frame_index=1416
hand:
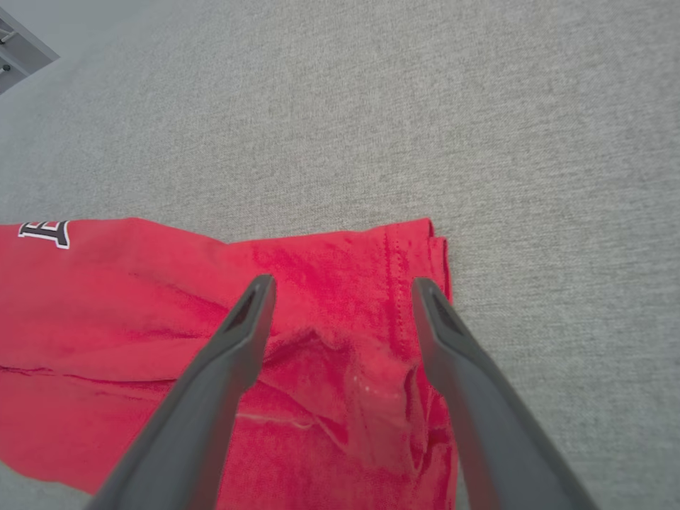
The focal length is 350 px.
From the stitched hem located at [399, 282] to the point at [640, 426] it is 88 mm.
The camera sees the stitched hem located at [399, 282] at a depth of 137 mm.
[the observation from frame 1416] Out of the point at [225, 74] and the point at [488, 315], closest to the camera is the point at [488, 315].
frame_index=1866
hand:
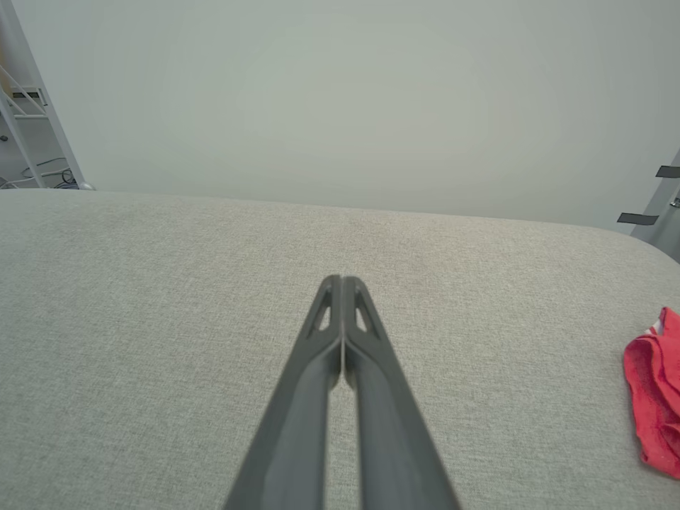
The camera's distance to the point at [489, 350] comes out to 278 mm.
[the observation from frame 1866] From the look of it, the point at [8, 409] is 227 mm from the camera.
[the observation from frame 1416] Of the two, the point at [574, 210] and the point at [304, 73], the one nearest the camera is the point at [574, 210].
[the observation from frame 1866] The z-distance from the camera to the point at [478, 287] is 338 mm.
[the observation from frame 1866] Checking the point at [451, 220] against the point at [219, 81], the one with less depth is the point at [451, 220].
